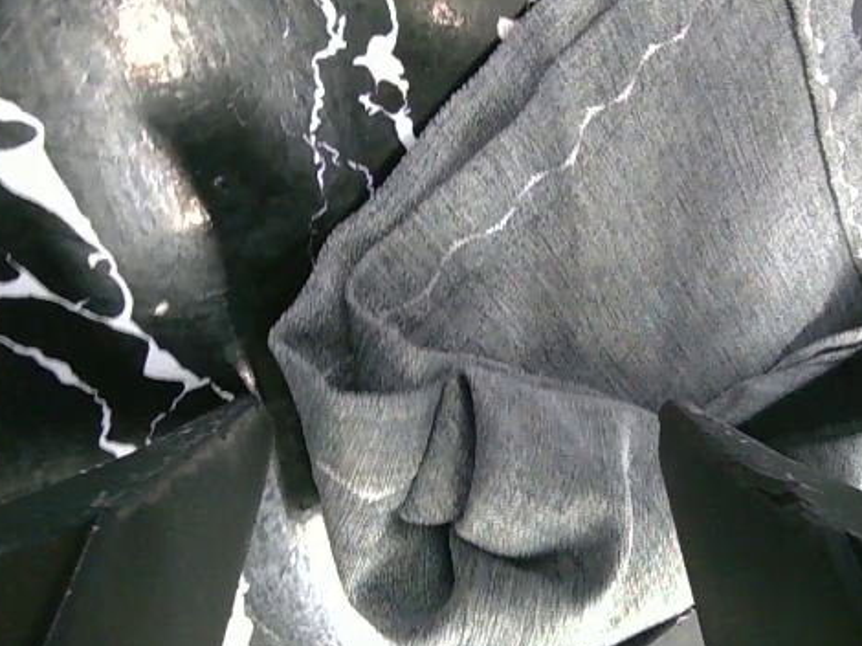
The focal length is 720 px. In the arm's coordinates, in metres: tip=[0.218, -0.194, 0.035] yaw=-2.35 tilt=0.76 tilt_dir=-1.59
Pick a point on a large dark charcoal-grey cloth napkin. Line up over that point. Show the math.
Large dark charcoal-grey cloth napkin: pixel (657, 208)
Spot straight below the gripper: (460, 413)
Error right in the picture: about 0.079 m
Error up in the picture: about 0.031 m
Picture right, in the arm's axes = (cos(yaw), sin(yaw)) = (cos(-2.35), sin(-2.35)) = (-0.703, -0.711)
Picture up, in the arm's axes = (-sin(yaw), cos(yaw)) = (0.711, -0.703)
Move = error right * picture right + error up * picture up = 0.079 * (-0.703, -0.711) + 0.031 * (0.711, -0.703) = (-0.033, -0.078) m
Goal = tip + move = (0.218, -0.194) + (-0.033, -0.078) = (0.185, -0.272) m
Length of the move = sqrt((-0.033)^2 + (-0.078)^2) = 0.085 m
Lined up already (within 0.02 m)? 0.085 >= 0.02, so no
